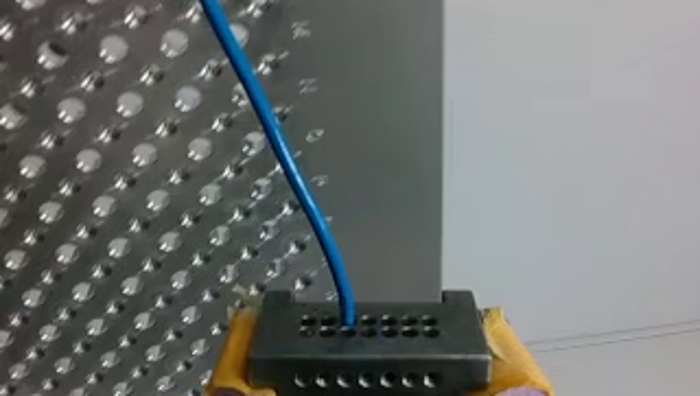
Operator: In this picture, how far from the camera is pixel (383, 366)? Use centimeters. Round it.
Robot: 11 centimeters
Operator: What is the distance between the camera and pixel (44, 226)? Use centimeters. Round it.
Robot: 26 centimeters
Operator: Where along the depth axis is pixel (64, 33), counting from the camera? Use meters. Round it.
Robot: 0.22 meters
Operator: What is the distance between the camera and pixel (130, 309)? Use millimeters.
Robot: 283 millimeters
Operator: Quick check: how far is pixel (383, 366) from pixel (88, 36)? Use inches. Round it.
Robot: 7 inches
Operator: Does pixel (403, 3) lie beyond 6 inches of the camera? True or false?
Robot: true
